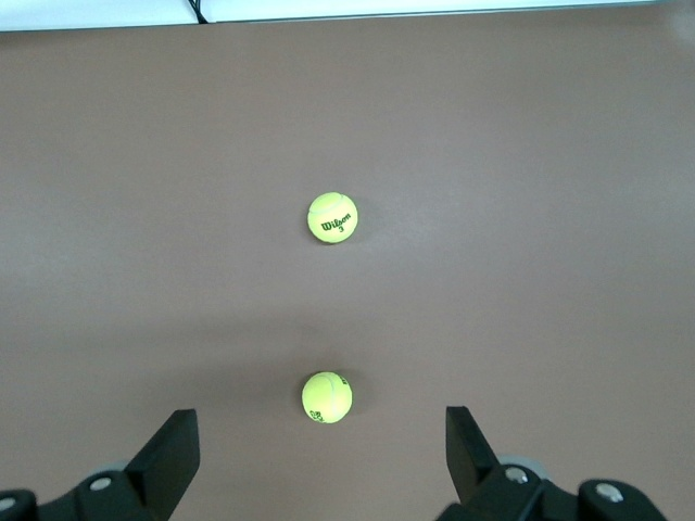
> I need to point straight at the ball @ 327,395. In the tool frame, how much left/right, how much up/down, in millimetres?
16 millimeters left, then 160 millimeters down
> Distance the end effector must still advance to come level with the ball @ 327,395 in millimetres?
373 millimeters
